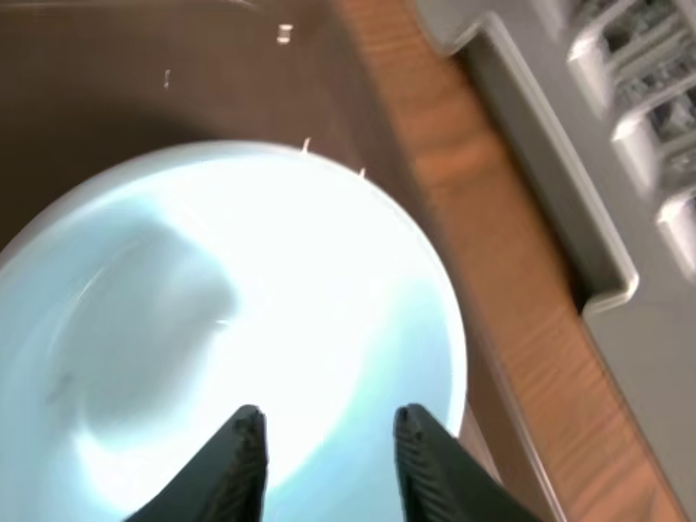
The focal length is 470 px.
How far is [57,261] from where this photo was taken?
12.3 centimetres

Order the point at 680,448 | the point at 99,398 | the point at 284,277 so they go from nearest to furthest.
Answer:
the point at 99,398 < the point at 284,277 < the point at 680,448

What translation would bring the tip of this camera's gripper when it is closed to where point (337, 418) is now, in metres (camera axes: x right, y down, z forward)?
(0.001, 0.021, 0.068)

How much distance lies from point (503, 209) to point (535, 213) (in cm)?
2.2

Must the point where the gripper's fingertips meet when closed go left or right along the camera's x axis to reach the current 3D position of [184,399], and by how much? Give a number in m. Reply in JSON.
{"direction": "left", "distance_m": 0.047}

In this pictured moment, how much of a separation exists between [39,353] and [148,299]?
3.4 cm

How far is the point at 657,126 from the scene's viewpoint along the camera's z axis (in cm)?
19.7

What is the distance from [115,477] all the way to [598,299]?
22.2 cm

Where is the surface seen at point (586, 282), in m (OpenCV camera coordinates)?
(0.124, 0.011, 0.249)

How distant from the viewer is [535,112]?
8.90 inches

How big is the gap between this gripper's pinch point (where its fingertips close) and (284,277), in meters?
0.07

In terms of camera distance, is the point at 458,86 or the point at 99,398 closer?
the point at 99,398

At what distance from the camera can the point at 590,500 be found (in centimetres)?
22.2

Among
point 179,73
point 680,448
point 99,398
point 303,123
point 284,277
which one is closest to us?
point 99,398

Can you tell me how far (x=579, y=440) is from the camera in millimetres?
229

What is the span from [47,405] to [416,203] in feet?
0.54

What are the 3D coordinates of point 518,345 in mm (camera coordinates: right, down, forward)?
(81, 41, 228)

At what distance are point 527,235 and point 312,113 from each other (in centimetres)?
12.8

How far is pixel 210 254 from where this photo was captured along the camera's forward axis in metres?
0.15

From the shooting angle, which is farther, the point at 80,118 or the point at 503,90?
the point at 503,90

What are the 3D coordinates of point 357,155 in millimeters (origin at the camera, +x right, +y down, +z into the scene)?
(4, -47, 212)

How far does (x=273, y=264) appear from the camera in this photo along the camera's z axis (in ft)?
0.52

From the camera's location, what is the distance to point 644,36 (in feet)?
0.62

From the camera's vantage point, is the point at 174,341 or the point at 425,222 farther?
the point at 425,222

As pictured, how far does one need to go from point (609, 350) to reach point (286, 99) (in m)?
0.20

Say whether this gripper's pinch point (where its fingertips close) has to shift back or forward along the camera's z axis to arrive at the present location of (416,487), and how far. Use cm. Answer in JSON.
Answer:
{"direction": "back", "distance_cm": 1.8}

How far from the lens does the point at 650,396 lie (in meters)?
0.23
